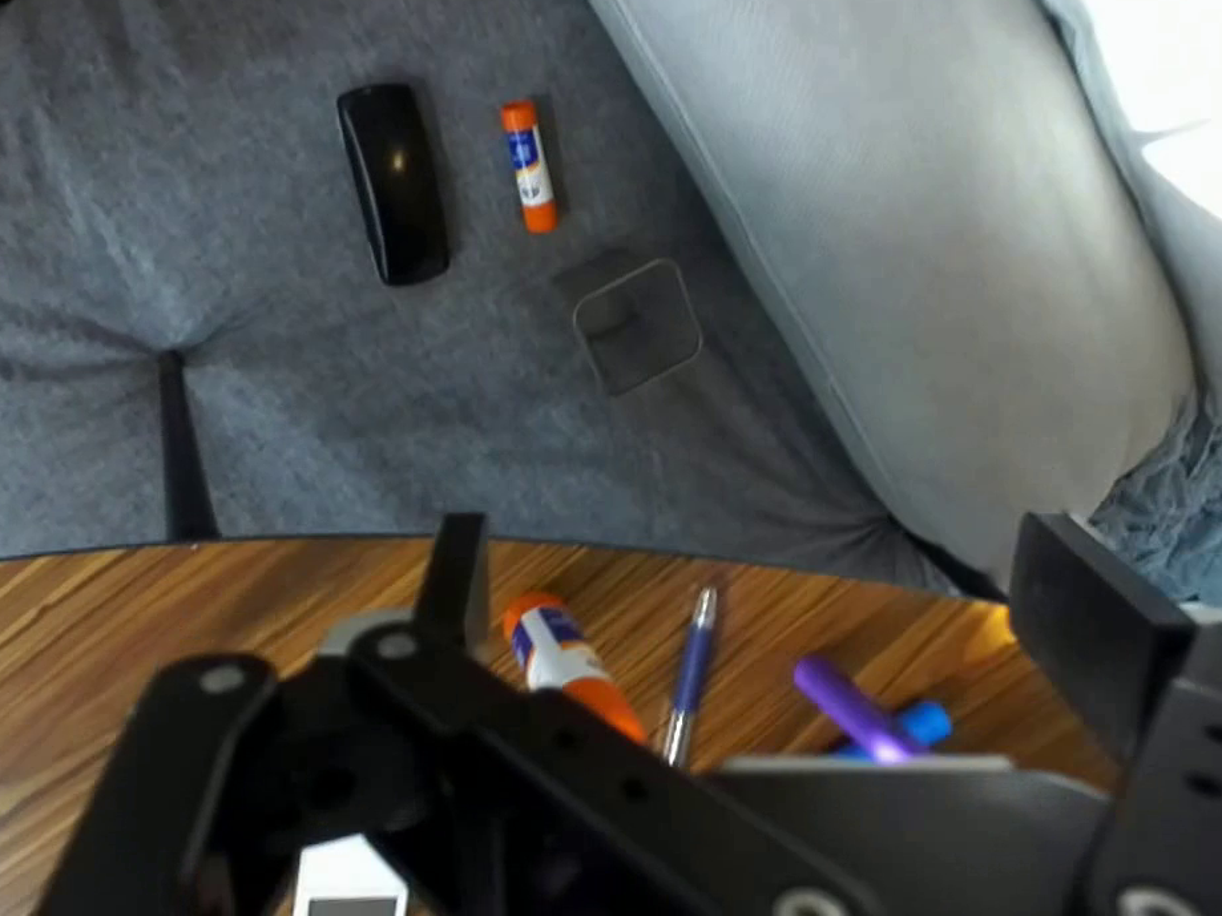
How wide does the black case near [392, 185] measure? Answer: 64 mm
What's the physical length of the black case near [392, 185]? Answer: 156 mm
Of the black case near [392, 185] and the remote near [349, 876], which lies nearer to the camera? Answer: The remote
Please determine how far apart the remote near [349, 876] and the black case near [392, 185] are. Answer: 535 mm
